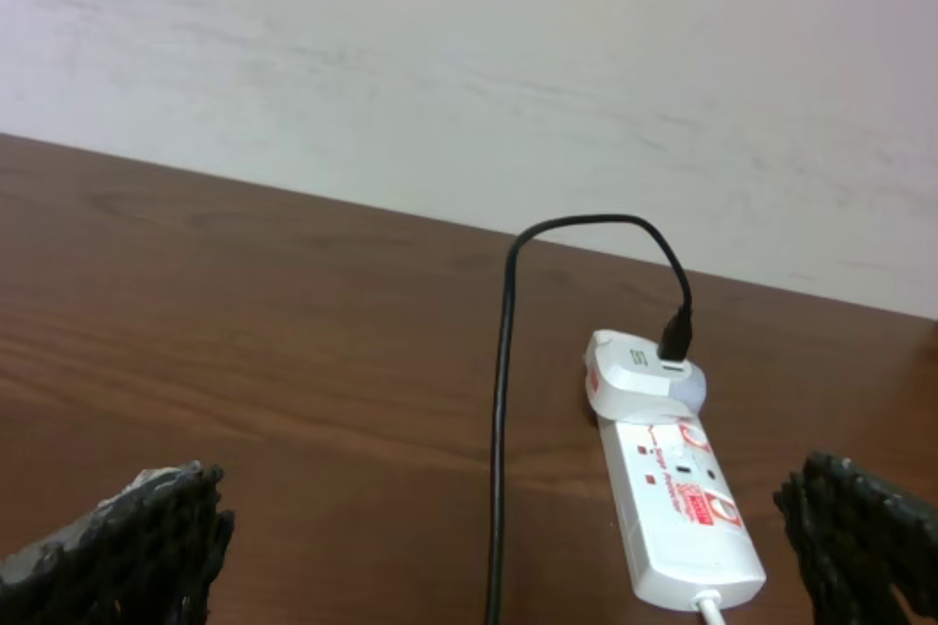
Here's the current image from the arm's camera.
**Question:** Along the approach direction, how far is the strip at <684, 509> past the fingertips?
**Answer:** Looking down the gripper's axis, the fingertips are behind the strip at <684, 509> by 15.6 centimetres.

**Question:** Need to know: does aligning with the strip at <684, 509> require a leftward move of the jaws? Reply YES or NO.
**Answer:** NO

